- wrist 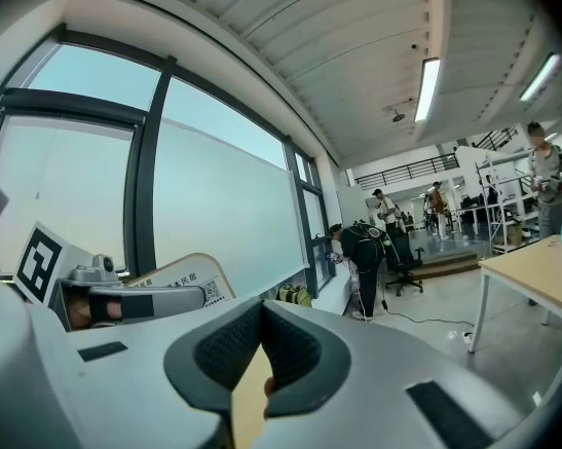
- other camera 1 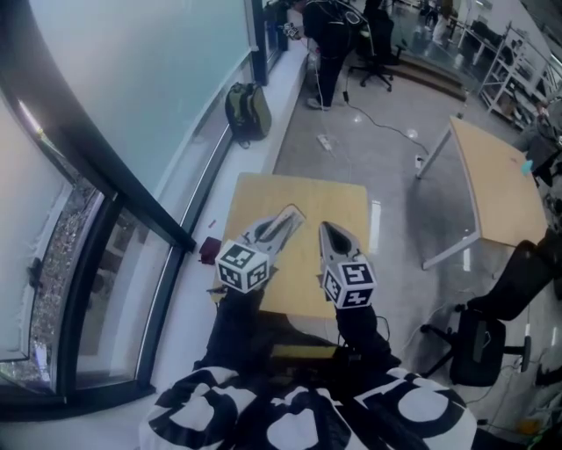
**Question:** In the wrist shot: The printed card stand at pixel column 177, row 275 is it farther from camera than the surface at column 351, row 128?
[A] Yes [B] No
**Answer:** B

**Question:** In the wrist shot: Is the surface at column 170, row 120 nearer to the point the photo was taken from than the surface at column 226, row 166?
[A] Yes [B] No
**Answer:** A

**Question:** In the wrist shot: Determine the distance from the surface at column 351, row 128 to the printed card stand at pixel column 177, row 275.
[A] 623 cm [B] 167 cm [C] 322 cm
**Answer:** C

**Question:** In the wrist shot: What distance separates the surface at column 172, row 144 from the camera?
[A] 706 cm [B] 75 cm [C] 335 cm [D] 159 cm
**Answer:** B

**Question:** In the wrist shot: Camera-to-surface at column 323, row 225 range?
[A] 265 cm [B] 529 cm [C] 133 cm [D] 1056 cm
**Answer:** A

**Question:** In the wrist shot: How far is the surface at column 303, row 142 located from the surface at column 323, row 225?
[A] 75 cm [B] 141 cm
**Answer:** B

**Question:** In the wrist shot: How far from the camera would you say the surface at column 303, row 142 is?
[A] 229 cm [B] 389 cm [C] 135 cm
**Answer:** A

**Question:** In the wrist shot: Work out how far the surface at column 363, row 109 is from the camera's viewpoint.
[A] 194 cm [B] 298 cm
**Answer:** A

